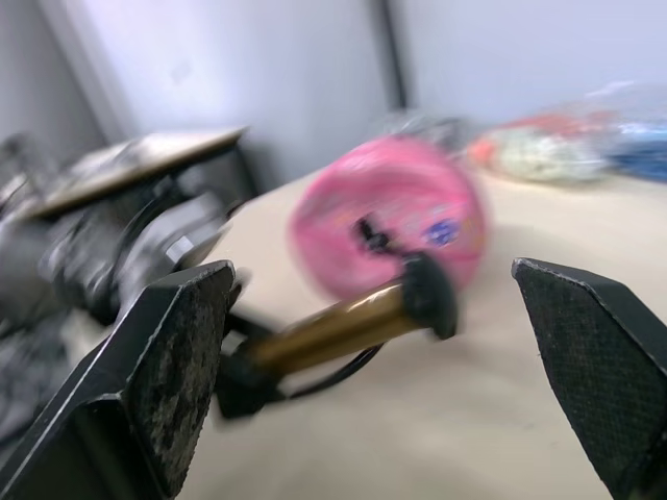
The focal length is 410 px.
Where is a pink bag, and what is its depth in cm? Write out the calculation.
Location: (397, 179)
Edge pixels: (290, 224), (479, 207)
Apparent size = √((479 − 290)² + (224 − 207)²) = 190 px
Actual size ≈ 16.4 cm
Distance from the camera = focal length × actual size / apparent size = 410 × 16.4 / 190 = 35.4 cm
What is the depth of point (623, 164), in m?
0.535
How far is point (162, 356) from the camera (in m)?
0.063
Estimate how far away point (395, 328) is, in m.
0.209
